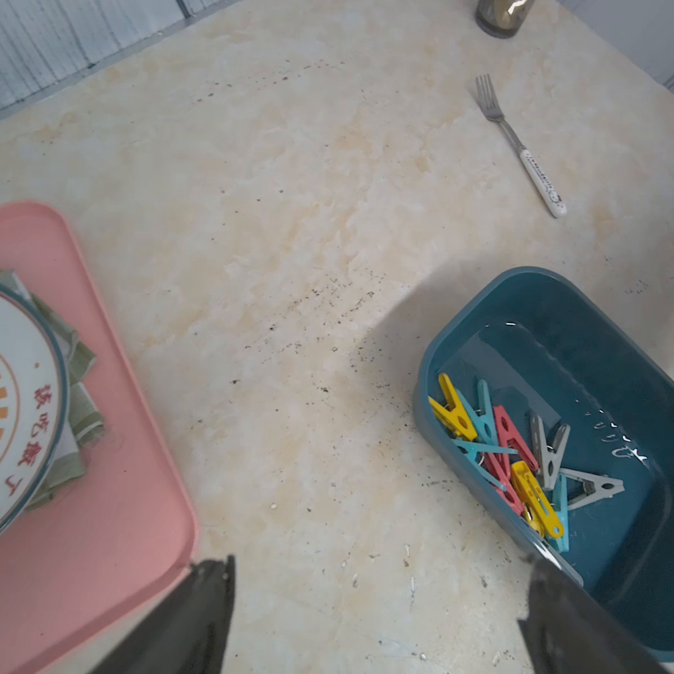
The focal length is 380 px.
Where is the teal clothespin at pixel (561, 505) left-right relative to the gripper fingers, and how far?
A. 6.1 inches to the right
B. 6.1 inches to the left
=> A. 6.1 inches to the right
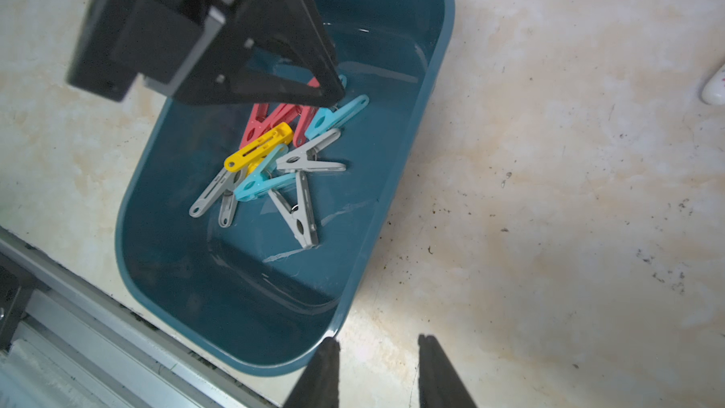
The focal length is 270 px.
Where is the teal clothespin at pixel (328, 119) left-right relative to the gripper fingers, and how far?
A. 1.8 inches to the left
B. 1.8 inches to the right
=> A. 1.8 inches to the left
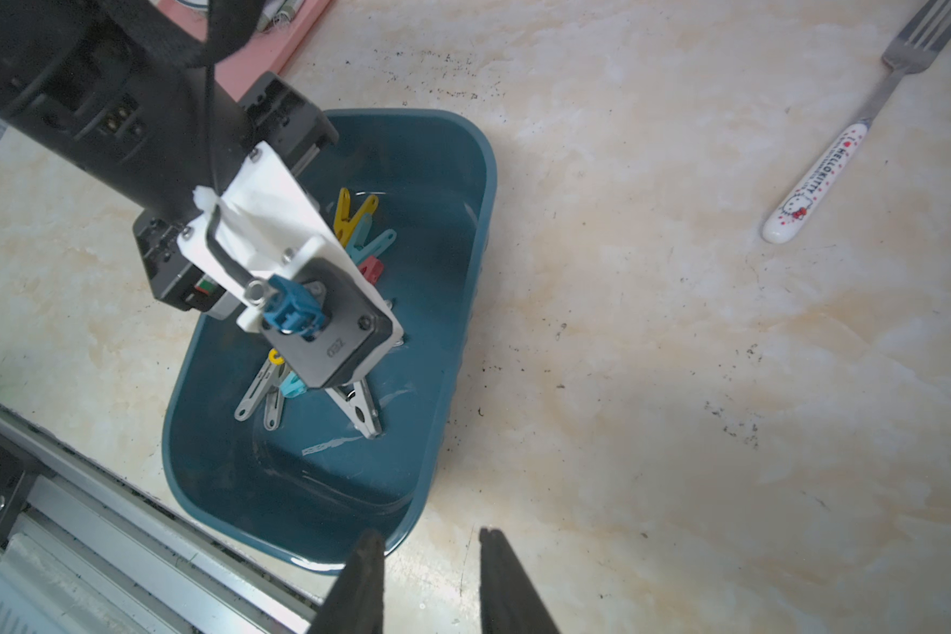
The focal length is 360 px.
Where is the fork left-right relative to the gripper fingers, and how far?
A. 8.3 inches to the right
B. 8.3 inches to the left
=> A. 8.3 inches to the right
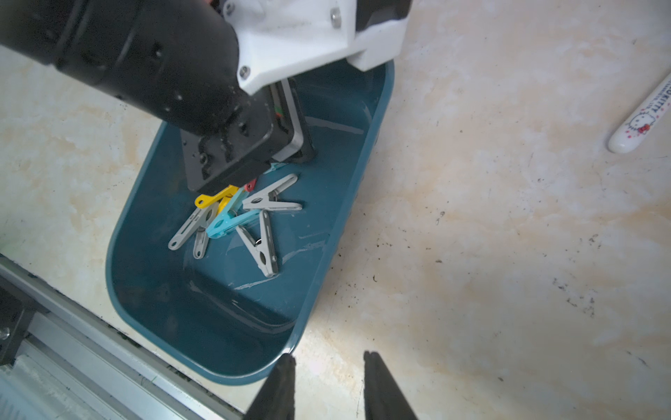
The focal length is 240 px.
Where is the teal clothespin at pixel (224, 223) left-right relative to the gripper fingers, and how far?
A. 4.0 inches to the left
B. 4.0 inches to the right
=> A. 4.0 inches to the left
